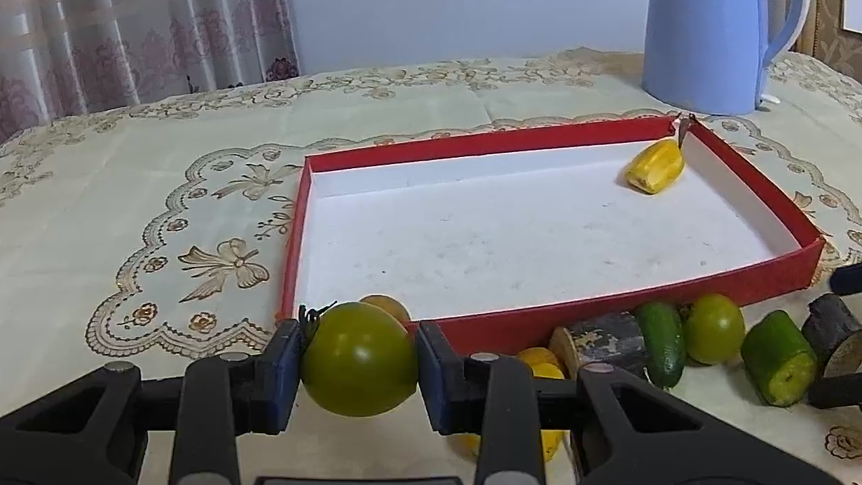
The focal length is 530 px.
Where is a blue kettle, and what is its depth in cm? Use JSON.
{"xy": [707, 48], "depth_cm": 44.8}
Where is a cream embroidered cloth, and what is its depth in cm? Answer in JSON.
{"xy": [131, 231], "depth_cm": 39.4}
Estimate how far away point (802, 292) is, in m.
0.230
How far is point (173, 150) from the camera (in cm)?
53.2
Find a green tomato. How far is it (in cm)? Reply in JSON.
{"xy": [361, 361], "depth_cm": 12.7}
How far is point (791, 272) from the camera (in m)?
0.222
